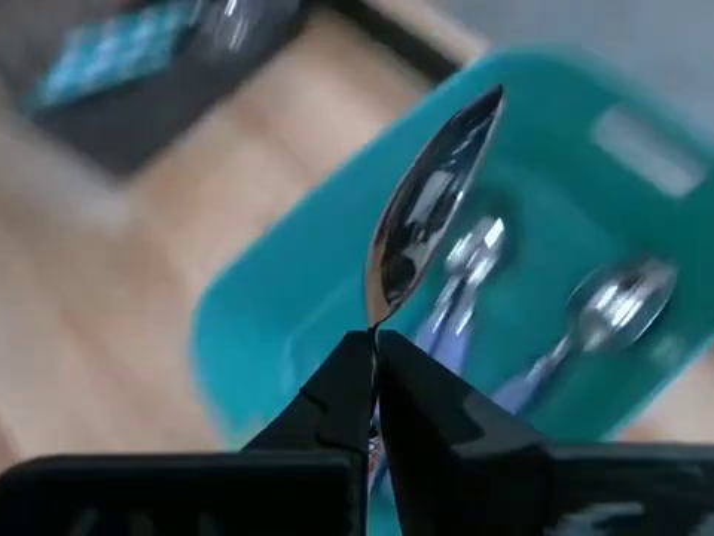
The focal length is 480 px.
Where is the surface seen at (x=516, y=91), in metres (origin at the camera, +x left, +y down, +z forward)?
(-0.072, -0.080, 0.223)

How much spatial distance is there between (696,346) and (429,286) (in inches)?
4.40

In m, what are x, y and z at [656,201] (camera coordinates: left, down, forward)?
(-0.130, -0.029, 0.217)

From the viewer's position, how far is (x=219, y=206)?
0.287 meters

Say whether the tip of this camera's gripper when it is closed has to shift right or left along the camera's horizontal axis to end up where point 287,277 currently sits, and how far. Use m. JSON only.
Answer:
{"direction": "left", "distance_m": 0.036}

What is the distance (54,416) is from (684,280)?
32.3cm

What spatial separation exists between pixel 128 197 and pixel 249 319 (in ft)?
0.465

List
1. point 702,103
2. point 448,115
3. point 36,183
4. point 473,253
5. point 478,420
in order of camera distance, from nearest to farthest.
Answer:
1. point 478,420
2. point 448,115
3. point 473,253
4. point 702,103
5. point 36,183

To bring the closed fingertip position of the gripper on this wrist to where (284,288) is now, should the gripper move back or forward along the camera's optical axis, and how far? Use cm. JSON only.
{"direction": "forward", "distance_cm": 11.6}

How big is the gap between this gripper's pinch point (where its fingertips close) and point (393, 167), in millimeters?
125

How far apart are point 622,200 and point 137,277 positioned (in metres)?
0.262

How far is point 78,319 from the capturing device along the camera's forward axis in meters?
0.275

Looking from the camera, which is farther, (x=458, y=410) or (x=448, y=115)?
(x=448, y=115)

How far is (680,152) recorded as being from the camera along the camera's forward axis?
0.197 m

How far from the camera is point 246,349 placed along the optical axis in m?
0.211

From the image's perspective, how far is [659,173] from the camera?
209 mm

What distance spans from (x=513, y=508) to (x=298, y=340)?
0.215 m

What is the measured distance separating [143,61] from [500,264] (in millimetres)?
267

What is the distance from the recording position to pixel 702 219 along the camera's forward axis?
0.201 metres

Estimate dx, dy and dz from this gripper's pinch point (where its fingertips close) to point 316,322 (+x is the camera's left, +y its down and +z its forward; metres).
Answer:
(0.026, 0.010, 0.147)

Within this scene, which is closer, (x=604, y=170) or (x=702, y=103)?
(x=604, y=170)

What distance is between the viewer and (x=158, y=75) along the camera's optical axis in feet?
0.856

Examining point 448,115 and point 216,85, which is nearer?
point 448,115

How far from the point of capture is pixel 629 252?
240mm

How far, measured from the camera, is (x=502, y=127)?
0.246 meters

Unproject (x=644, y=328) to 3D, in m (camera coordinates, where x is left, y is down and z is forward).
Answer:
(-0.129, 0.027, 0.224)

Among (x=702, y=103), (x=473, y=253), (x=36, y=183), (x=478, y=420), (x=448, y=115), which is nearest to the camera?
(x=478, y=420)
